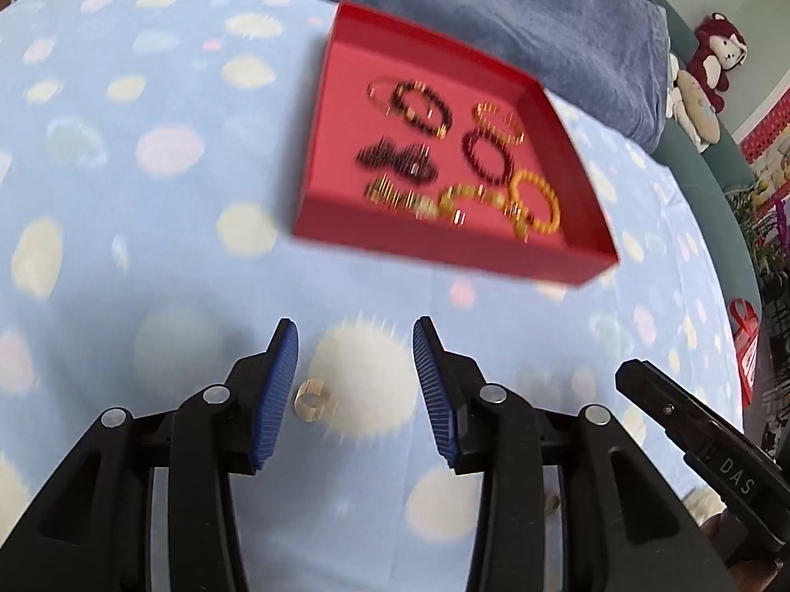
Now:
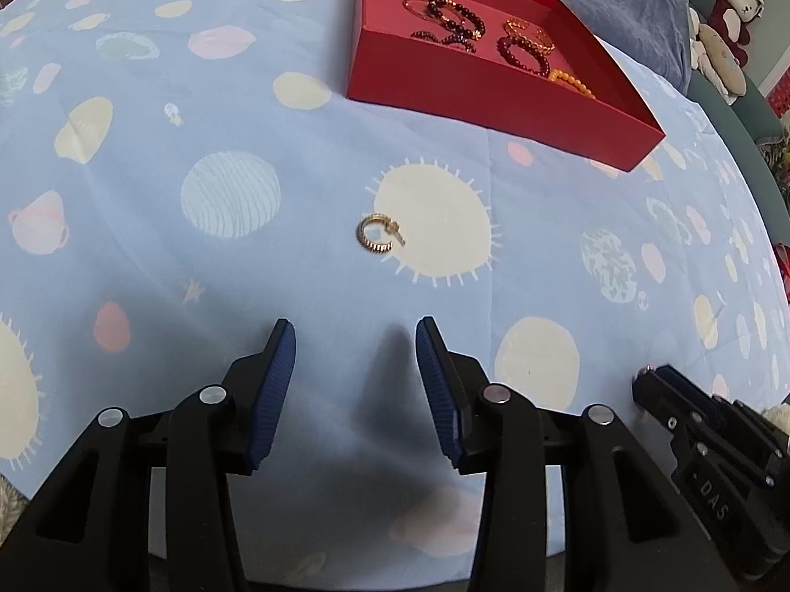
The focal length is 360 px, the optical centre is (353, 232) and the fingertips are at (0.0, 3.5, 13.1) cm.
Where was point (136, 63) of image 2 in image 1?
[83, 172]
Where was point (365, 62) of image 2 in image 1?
[310, 215]
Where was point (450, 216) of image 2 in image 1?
[380, 378]
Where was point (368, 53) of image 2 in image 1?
[313, 211]
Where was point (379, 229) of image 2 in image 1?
[312, 394]
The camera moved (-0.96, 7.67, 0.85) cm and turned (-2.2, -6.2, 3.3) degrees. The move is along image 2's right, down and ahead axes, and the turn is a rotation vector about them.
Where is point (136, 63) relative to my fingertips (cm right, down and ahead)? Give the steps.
Same point in image 1: (83, 172)
Lens distortion: too large to triangulate
Depth by eye ≈ 19.0 cm
Right of the camera ≈ -14.7 cm
Down from the camera ≈ -11.4 cm
Offset = (right, down, depth) − fingertips = (-14.7, -11.4, 19.0) − (0.0, 3.5, 13.1) = (-14.7, -14.9, 5.9) cm
Would closing now pinch that exact spot? no
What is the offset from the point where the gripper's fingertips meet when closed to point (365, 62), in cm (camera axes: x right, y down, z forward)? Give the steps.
Same point in image 1: (310, 215)
Lens distortion: too large to triangulate
Depth by eye ≈ 17.6 cm
Right of the camera ≈ 0.6 cm
Down from the camera ≈ -9.1 cm
Offset = (right, down, depth) − fingertips = (0.6, -9.1, 17.6) − (0.0, 3.5, 13.1) = (0.6, -12.6, 4.5) cm
Would closing now pinch that exact spot? no
